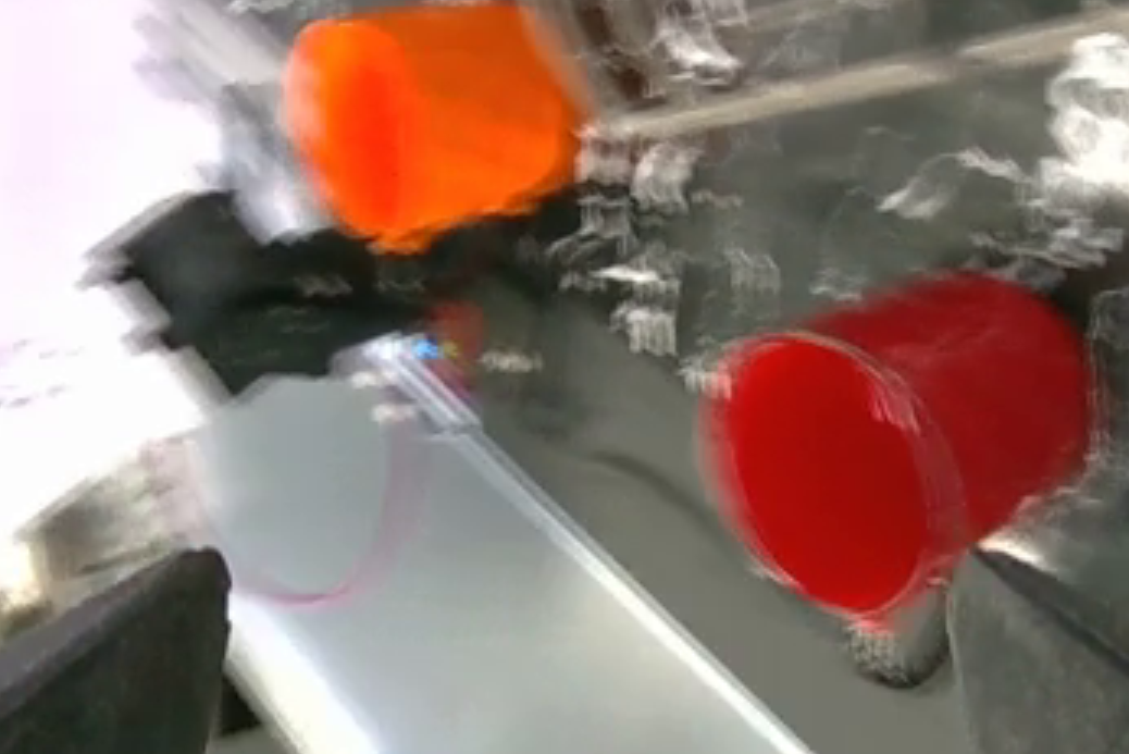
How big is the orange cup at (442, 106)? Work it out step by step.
Real size ≈ 12.0 cm
Edge pixels: (304, 161), (563, 60)
Apparent size = sqrt((563 - 304)^2 + (161 - 60)^2) = 278 px
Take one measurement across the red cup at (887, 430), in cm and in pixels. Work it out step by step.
Real size ≈ 11.6 cm
Edge pixels: (742, 531), (1056, 314)
Apparent size = sqrt((1056 - 742)^2 + (531 - 314)^2) = 382 px
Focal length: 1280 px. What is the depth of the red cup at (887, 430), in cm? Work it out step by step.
Distance = focal length * real size / apparent size = 1280 * 11.6 / 382 = 38.9 cm
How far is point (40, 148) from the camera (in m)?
0.81
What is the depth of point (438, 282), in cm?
62.0
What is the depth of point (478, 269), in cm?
62.6
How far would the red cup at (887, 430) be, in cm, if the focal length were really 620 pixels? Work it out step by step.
Distance = focal length * real size / apparent size = 620 * 11.6 / 382 = 18.8 cm
